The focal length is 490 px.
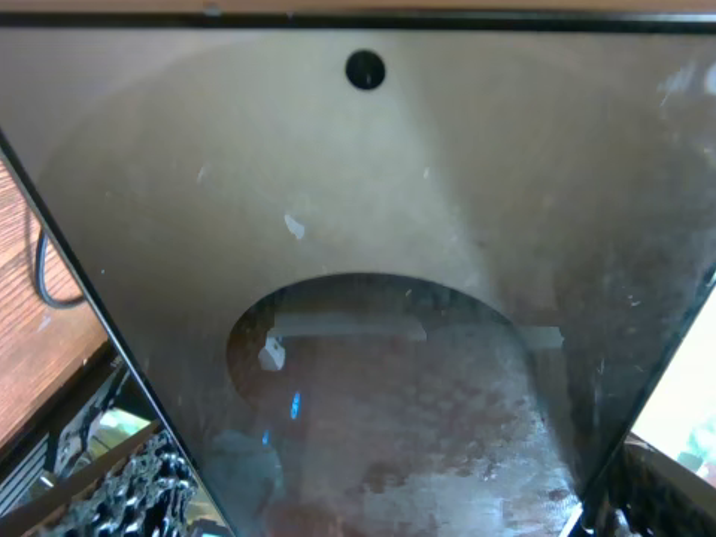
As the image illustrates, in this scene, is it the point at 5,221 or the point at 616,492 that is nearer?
the point at 616,492

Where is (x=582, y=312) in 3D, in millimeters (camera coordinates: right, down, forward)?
(30, 6, 61)

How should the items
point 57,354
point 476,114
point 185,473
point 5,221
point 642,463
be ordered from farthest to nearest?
1. point 57,354
2. point 5,221
3. point 185,473
4. point 642,463
5. point 476,114

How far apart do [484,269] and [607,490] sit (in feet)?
0.167

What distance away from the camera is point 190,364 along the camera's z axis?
7.6 centimetres

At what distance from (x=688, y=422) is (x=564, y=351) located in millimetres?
1419

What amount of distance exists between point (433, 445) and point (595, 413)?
27mm

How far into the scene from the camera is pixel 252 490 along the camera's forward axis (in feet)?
0.321

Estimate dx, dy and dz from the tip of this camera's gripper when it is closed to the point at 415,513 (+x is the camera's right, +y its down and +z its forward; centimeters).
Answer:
(0.6, 1.7, 0.4)

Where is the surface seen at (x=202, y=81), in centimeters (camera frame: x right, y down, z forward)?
(-1.5, -1.8, 4.8)

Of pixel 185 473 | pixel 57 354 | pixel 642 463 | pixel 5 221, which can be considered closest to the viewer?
pixel 642 463

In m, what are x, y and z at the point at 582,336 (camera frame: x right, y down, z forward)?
(0.030, 0.009, 0.063)

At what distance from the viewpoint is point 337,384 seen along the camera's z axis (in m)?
0.076

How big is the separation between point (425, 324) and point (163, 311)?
0.037 meters

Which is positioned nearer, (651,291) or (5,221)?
(651,291)

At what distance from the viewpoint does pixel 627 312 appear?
6.0 cm

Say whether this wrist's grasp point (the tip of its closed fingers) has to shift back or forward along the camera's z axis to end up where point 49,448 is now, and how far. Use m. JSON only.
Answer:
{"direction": "forward", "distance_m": 0.325}

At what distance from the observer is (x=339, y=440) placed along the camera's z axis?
0.281 feet

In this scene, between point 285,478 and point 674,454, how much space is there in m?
1.488

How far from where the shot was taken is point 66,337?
40.8cm

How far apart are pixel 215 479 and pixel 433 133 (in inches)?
3.14

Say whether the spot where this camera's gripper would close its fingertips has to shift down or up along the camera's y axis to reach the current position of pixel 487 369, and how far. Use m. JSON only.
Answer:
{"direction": "up", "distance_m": 0.019}

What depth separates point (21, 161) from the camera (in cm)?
5.6

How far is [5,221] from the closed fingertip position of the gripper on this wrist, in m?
0.266

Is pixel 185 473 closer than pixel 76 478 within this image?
No

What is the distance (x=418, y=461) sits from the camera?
8.7 centimetres

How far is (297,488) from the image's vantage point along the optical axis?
0.097m
